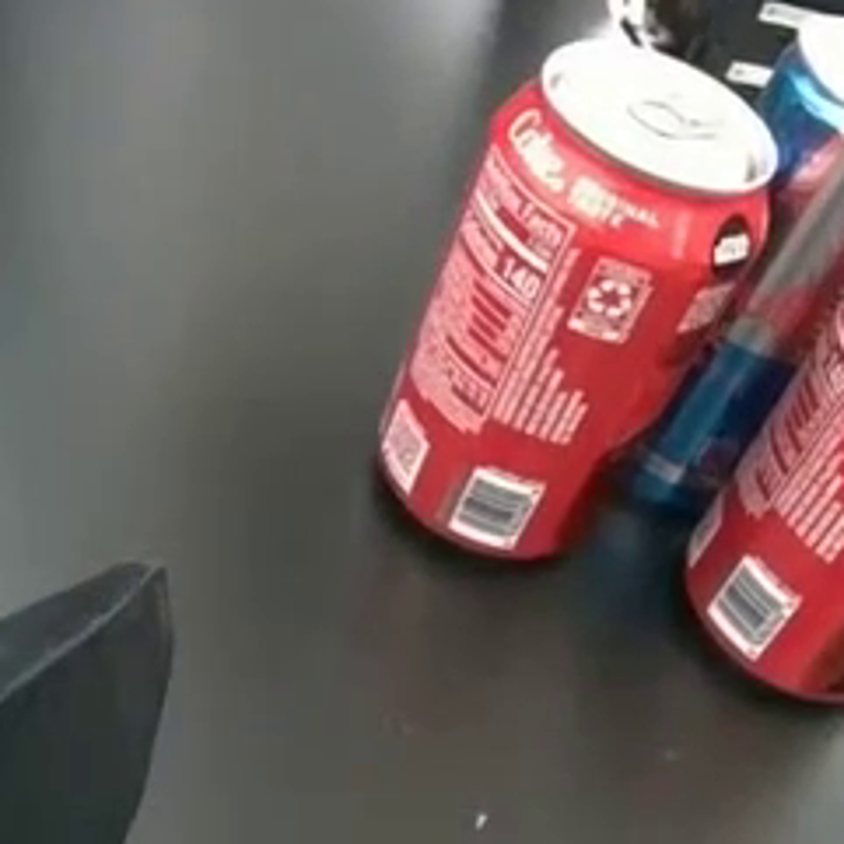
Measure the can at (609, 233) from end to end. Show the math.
True size ≈ 12.9 cm
Opposite edges: (491, 552), (674, 59)
Size in the image = √((674 − 491)² + (552 − 59)²) = 526 px
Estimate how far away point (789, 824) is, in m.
0.28
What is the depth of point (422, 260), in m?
0.39
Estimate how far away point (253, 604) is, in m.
0.28
